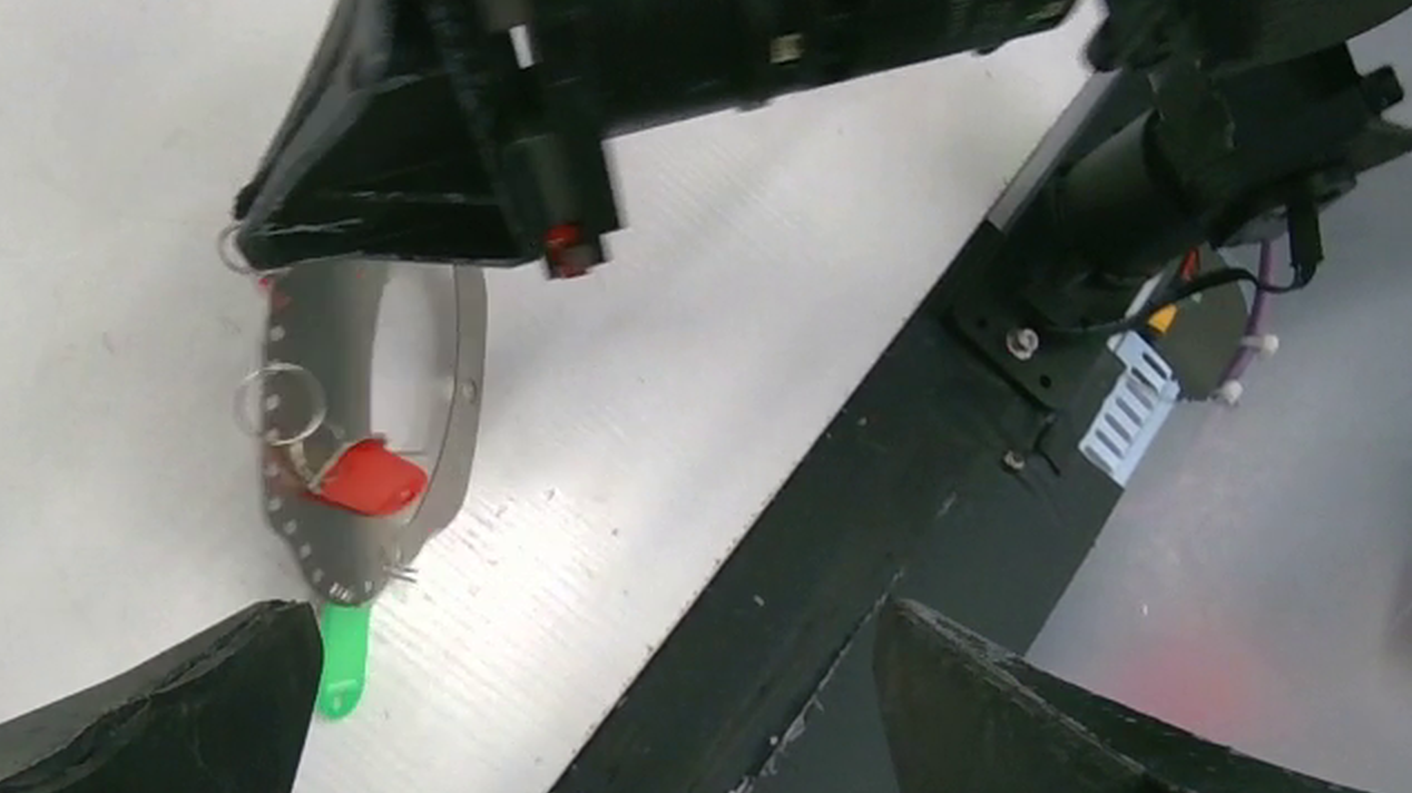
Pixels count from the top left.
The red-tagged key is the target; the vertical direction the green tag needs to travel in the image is up.
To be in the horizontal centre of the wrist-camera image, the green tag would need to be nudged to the right.
